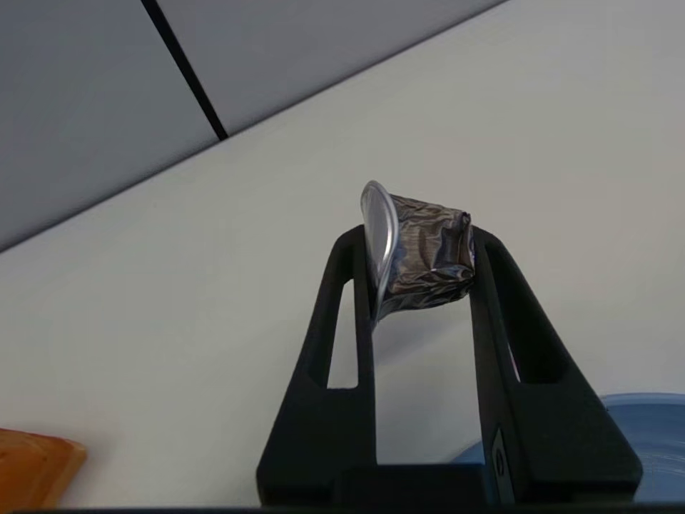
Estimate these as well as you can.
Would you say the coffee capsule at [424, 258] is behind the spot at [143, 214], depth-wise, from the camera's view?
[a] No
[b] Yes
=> a
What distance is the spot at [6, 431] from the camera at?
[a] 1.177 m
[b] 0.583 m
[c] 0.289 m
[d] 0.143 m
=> d
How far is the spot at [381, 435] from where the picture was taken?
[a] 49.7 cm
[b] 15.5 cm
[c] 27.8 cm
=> b
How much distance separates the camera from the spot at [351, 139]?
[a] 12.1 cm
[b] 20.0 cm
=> b
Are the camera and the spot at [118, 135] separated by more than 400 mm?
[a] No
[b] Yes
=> a
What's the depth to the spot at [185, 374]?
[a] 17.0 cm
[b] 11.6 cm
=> a
